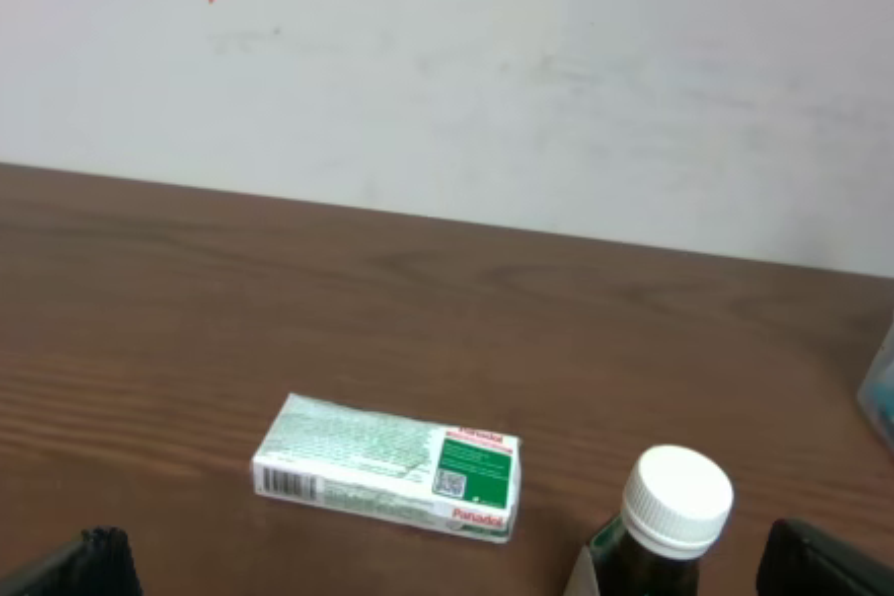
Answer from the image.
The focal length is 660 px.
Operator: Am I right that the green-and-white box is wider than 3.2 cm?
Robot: yes
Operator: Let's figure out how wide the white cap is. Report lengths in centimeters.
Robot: The white cap measures 3.0 cm across.
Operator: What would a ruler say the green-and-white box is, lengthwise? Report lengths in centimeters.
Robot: The object referred to as the green-and-white box is roughly 12.2 cm long.
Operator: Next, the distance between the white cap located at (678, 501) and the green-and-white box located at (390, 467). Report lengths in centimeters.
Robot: The segment joining the white cap located at (678, 501) and the green-and-white box located at (390, 467) has a length of 14.5 cm.
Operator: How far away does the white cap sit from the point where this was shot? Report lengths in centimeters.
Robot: The white cap appears at a camera distance of 19.5 cm.
